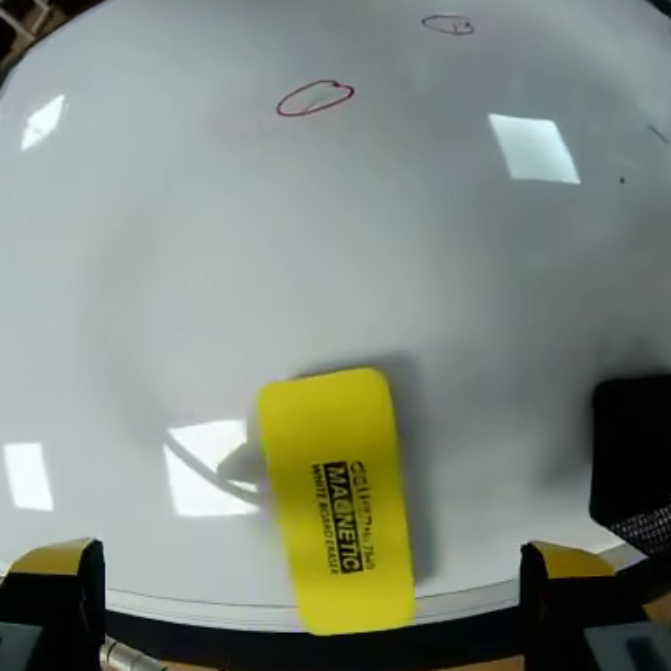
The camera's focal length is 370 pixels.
the yellow eraser width across (cm) ... 5
